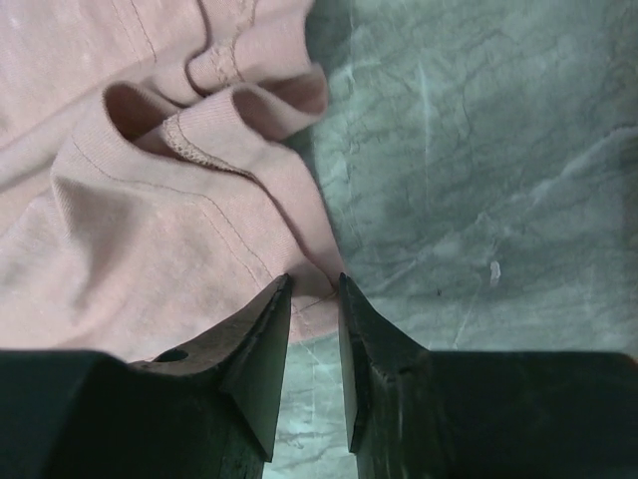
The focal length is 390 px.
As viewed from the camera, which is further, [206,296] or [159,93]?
[206,296]

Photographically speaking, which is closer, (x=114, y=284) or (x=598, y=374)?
(x=598, y=374)

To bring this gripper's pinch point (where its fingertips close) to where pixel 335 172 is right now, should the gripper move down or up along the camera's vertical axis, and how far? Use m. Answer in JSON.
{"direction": "up", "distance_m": 0.040}

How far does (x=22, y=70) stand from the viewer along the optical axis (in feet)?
0.43

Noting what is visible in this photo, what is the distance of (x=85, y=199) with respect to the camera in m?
0.13

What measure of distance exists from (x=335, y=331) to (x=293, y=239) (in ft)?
0.16

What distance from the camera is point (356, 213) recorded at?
138 millimetres

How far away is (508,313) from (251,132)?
113 mm

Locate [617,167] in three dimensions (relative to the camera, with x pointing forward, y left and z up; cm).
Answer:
(11.8, -8.8, 2.1)

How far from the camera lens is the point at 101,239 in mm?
142

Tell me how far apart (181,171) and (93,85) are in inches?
2.02

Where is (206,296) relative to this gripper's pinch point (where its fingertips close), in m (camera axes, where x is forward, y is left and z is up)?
(0.006, 0.042, -0.005)

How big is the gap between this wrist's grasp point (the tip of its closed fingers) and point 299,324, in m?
0.02

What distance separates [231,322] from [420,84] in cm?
8.7

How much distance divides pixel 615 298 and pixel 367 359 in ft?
0.37

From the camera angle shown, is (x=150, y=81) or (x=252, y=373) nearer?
(x=252, y=373)

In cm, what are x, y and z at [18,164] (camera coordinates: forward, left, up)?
(13.4, 10.7, 2.5)

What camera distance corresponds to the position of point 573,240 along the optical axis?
13.0cm

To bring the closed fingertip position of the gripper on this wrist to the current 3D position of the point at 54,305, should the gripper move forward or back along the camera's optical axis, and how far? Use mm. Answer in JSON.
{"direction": "forward", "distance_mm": 22}

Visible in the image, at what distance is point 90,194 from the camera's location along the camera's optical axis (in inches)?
4.94

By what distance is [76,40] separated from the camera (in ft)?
0.41

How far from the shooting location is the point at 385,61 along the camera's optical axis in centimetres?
11.5

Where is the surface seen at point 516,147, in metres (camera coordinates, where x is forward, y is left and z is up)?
(0.120, -0.058, 0.028)

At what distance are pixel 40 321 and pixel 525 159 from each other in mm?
213

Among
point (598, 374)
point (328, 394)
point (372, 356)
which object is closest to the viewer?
point (598, 374)

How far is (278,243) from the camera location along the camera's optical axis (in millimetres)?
139

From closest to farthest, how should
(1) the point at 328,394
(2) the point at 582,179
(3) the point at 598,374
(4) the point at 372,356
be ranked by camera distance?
(3) the point at 598,374, (4) the point at 372,356, (2) the point at 582,179, (1) the point at 328,394
